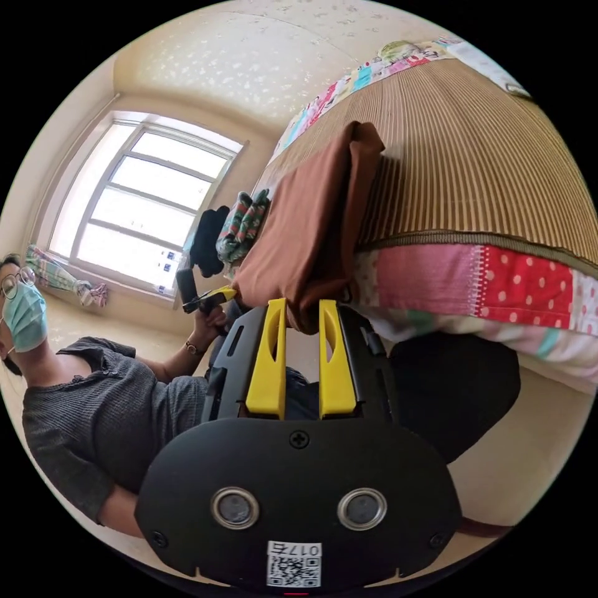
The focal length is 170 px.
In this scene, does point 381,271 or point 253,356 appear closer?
point 253,356

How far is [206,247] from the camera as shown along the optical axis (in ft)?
2.424

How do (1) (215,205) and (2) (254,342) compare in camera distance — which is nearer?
(2) (254,342)

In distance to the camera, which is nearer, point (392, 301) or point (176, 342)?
point (392, 301)

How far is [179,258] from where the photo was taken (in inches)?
52.54

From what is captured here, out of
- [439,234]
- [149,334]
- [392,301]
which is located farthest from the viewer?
[149,334]

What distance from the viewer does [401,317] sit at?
171mm

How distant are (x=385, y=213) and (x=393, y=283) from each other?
3.23 inches

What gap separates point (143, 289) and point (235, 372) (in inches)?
70.41

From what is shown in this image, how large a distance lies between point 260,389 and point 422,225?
0.610 feet

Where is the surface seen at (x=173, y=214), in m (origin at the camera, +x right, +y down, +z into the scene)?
(-1.170, -0.853, 1.278)

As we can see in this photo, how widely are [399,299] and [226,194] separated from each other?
1.730 metres

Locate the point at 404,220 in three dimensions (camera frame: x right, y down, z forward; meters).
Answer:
(0.111, -0.087, 0.148)

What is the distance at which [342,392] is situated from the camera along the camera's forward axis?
6.4 centimetres

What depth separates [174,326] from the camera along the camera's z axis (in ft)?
4.341

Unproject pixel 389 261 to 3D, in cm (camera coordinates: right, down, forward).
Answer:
(9.4, -4.5, 16.2)

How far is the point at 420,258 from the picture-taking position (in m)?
0.133

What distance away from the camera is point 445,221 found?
0.114 meters

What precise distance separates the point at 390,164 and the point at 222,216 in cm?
81.6

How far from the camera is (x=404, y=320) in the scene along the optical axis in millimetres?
171

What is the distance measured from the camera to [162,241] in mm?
1260

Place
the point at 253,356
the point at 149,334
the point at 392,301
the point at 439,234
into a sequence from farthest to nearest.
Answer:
1. the point at 149,334
2. the point at 392,301
3. the point at 439,234
4. the point at 253,356

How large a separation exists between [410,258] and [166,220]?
1.894m
